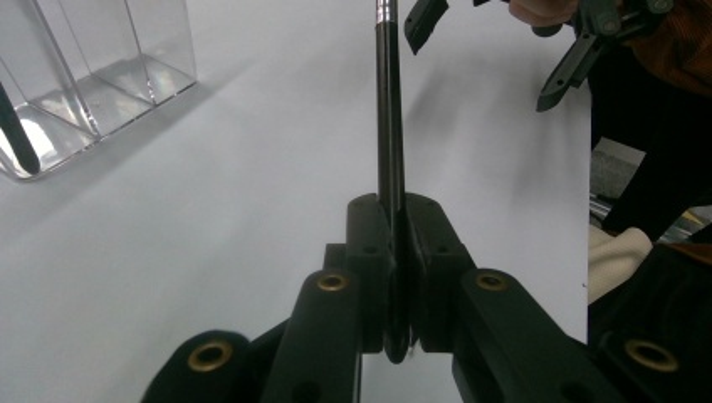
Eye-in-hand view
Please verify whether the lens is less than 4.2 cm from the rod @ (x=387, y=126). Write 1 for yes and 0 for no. 0
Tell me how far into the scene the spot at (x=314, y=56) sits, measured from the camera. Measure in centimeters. ~31.9 cm.
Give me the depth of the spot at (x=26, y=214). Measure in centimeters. ~17.7 cm.
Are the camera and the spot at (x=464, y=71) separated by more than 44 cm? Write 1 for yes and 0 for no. 0
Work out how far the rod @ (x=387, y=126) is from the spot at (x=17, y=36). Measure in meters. ~0.166 m.
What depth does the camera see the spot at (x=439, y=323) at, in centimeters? ~7.9 cm.
